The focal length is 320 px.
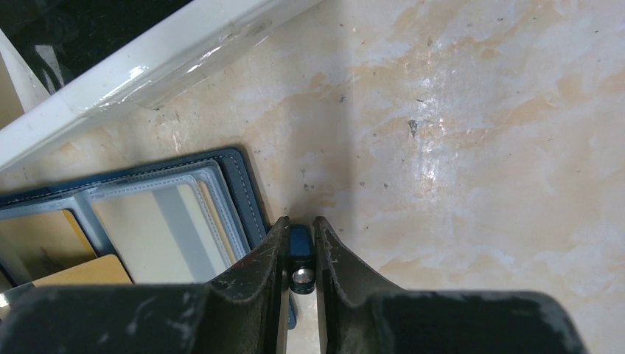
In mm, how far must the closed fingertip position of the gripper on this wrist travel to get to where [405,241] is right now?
49

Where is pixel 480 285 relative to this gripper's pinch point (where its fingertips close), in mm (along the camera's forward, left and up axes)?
(7, -86, -32)

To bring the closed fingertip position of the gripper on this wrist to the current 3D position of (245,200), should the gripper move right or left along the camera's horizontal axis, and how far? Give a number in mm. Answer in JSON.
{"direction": "left", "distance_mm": 26}

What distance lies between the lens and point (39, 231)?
0.154m

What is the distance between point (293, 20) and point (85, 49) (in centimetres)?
8.1

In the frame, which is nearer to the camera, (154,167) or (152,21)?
(152,21)

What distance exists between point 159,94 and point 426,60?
11.0 cm

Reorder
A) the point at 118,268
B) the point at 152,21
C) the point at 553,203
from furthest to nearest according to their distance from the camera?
the point at 118,268
the point at 553,203
the point at 152,21

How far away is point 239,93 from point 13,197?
13.7cm

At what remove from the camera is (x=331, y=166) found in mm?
140

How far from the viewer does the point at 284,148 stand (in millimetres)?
139

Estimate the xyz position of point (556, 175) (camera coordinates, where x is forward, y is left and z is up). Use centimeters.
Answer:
(13.1, -10.2, 0.1)

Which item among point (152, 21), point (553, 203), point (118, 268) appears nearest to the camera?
point (152, 21)

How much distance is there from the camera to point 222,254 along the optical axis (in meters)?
0.149

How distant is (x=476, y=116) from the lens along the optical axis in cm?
12.5

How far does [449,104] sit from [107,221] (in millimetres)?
160

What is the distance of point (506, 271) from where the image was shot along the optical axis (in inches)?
5.94

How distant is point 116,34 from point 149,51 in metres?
0.070

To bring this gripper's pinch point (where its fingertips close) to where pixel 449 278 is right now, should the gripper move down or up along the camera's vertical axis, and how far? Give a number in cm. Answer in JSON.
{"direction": "down", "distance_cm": 2.8}

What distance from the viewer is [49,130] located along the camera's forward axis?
0.249ft

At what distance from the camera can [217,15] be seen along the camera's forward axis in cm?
6.4

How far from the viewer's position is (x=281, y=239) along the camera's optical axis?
111 millimetres

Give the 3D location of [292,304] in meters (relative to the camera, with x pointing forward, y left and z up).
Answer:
(0.172, 0.011, -0.068)

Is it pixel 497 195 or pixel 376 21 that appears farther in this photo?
pixel 497 195

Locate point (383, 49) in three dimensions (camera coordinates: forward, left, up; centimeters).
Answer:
(12.0, -2.7, 4.9)

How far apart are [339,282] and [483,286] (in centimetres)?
11.5

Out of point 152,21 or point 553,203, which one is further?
point 553,203
